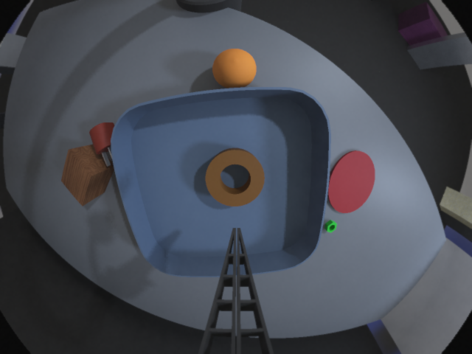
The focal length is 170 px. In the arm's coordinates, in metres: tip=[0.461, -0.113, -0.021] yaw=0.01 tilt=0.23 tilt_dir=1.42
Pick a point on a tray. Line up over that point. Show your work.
Tray: at (179, 161)
Spot straight below the gripper: (234, 199)
Error right in the image: about -0.062 m
Error up in the image: about 0.038 m
Image right, in the arm's axes = (cos(yaw), sin(yaw)) = (cos(0.01), sin(0.01)) = (1.000, 0.010)
Image up, in the arm's axes = (-sin(yaw), cos(yaw)) = (-0.010, 1.000)
Move = error right * image right + error up * image up = -0.062 * (1.000, 0.010) + 0.038 * (-0.010, 1.000) = (-0.062, 0.037) m
Target = tip + move = (0.461, -0.113) + (-0.062, 0.037) = (0.399, -0.076) m
Distance to move = sqrt((-0.062)^2 + 0.037^2) = 0.072 m
Already lined up (within 0.02 m)? 0.072 >= 0.02, so no
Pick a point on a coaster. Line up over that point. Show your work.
Coaster: at (351, 181)
Spot straight below the gripper: (234, 199)
Error right in the image: about 0.163 m
Error up in the image: about 0.011 m
Image right, in the arm's axes = (cos(yaw), sin(yaw)) = (cos(0.01), sin(0.01)) = (1.000, 0.010)
Image up, in the arm's axes = (-sin(yaw), cos(yaw)) = (-0.010, 1.000)
Move = error right * image right + error up * image up = 0.163 * (1.000, 0.010) + 0.011 * (-0.010, 1.000) = (0.163, 0.013) m
Target = tip + move = (0.461, -0.113) + (0.163, 0.013) = (0.624, -0.100) m
Distance to move = sqrt(0.163^2 + 0.013^2) = 0.164 m
Already lined up (within 0.02 m)? 0.164 >= 0.02, so no
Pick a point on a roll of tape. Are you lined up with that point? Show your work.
Roll of tape: at (239, 192)
Spot straight below the gripper: (234, 199)
Error right in the image: about 0.005 m
Error up in the image: about 0.007 m
Image right, in the arm's axes = (cos(yaw), sin(yaw)) = (cos(0.01), sin(0.01)) = (1.000, 0.010)
Image up, in the arm's axes = (-sin(yaw), cos(yaw)) = (-0.010, 1.000)
Move = error right * image right + error up * image up = 0.005 * (1.000, 0.010) + 0.007 * (-0.010, 1.000) = (0.005, 0.007) m
Target = tip + move = (0.461, -0.113) + (0.005, 0.007) = (0.466, -0.106) m
Distance to move = sqrt(0.005^2 + 0.007^2) = 0.009 m
Lined up (within 0.02 m)? 0.009 < 0.02, so yes
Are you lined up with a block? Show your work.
Block: at (85, 173)
Spot straight below the gripper: (234, 199)
Error right in the image: about -0.166 m
Error up in the image: about 0.038 m
Image right, in the arm's axes = (cos(yaw), sin(yaw)) = (cos(0.01), sin(0.01)) = (1.000, 0.010)
Image up, in the arm's axes = (-sin(yaw), cos(yaw)) = (-0.010, 1.000)
Move = error right * image right + error up * image up = -0.166 * (1.000, 0.010) + 0.038 * (-0.010, 1.000) = (-0.166, 0.036) m
Target = tip + move = (0.461, -0.113) + (-0.166, 0.036) = (0.295, -0.077) m
Distance to move = sqrt((-0.166)^2 + 0.036^2) = 0.170 m
Lined up (within 0.02 m)? 0.170 >= 0.02, so no
